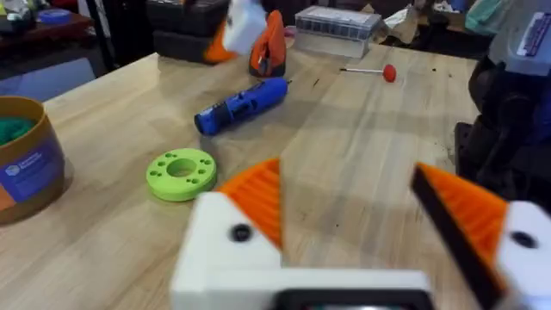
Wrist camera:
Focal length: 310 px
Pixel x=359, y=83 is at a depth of 69 centimetres.
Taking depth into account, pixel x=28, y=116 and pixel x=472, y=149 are 58 centimetres apart.
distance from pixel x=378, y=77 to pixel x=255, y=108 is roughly 34 centimetres
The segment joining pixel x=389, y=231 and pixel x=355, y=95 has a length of 35 centimetres.
